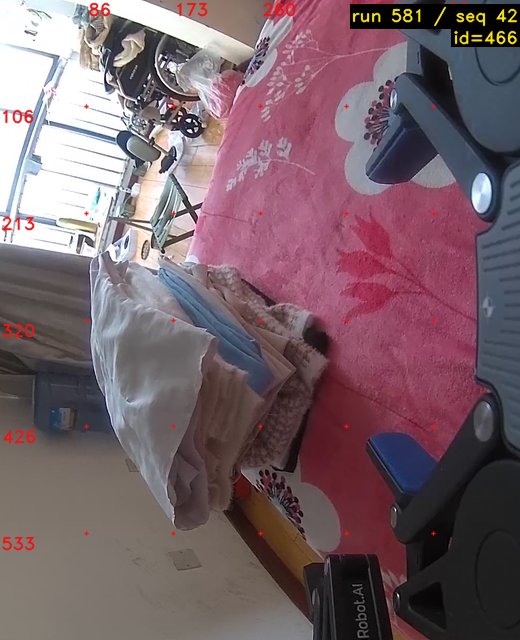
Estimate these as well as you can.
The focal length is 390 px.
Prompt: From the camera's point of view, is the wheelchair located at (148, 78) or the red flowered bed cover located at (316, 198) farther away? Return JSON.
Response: {"estimate": "wheelchair"}

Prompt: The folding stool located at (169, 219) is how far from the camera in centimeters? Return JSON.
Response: {"estimate_cm": 163.9}

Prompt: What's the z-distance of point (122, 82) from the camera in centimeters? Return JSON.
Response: {"estimate_cm": 178.7}

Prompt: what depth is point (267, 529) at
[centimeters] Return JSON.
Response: {"estimate_cm": 131.6}

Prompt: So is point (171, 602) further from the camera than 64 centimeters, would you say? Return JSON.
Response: {"estimate": true}

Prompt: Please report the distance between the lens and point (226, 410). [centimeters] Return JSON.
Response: {"estimate_cm": 38.2}

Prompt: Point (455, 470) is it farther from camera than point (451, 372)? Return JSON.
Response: {"estimate": false}

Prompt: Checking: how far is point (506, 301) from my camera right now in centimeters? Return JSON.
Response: {"estimate_cm": 5.1}

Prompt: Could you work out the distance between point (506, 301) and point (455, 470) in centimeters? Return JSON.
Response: {"estimate_cm": 3.3}

